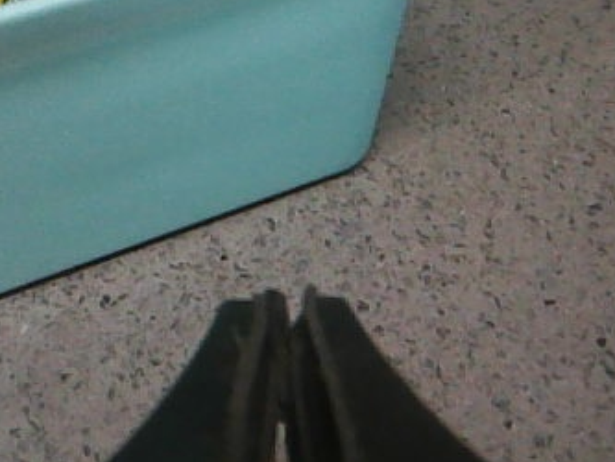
Which has the larger depth value, the surface at column 346, row 377 or the blue box near column 152, row 98? Answer: blue box near column 152, row 98
Work out how far the surface at column 320, row 146 is from the camera's viewpoint. Answer in millimetres. No need to be exact. Leave out the unit. Answer: 242
Ranking the surface at column 614, row 63 and the surface at column 48, row 50 by distance from the camera, which comes out farther? Answer: surface at column 614, row 63
Is the surface at column 338, row 329 more than 47 mm from where the picture was taken? (yes/no) Answer: yes
Report the point-to-point distance between the surface at column 48, row 50 and the blue box near column 152, row 98. Answer in millimetres. No need to be exact. Leave out the unit. Answer: 30
